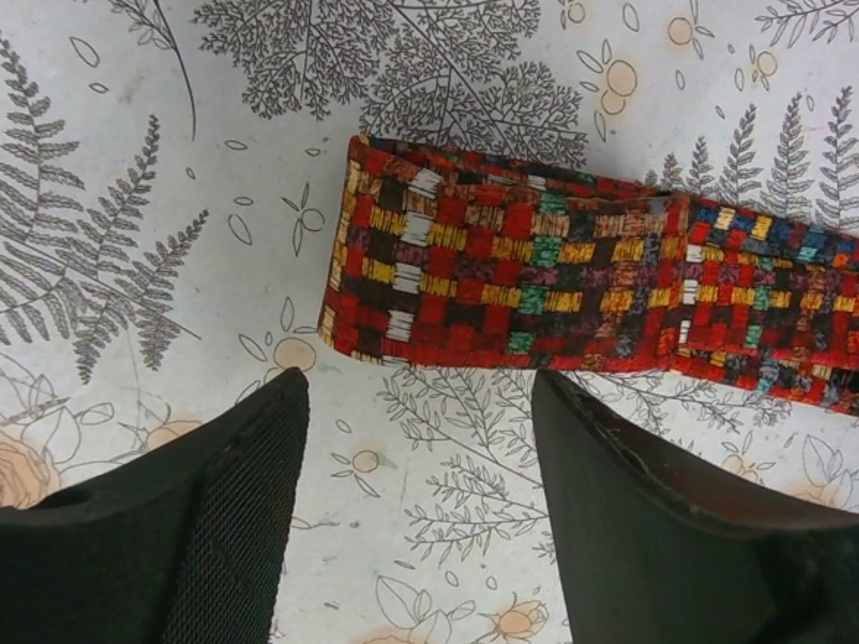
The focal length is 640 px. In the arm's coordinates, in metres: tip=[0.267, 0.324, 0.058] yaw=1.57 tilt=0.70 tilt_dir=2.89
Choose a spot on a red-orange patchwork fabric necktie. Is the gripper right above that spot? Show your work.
Red-orange patchwork fabric necktie: at (515, 264)
Where the gripper would land: (416, 374)
Gap right in the picture ≈ 0.021 m
Gap up in the picture ≈ 0.028 m
Picture right, in the arm's axes = (cos(yaw), sin(yaw)) = (cos(1.57), sin(1.57)) = (0.001, 1.000)
Picture up, in the arm's axes = (-sin(yaw), cos(yaw)) = (-1.000, 0.001)
Move = gap right × picture right + gap up × picture up = 0.021 × (0.001, 1.000) + 0.028 × (-1.000, 0.001) = (-0.028, 0.021) m
Target = tip + move = (0.267, 0.324) + (-0.028, 0.021) = (0.239, 0.345) m
Distance to move = √((-0.028)² + 0.021²) = 0.035 m
Lined up (within 0.02 m)? 0.035 ≥ 0.02, so no
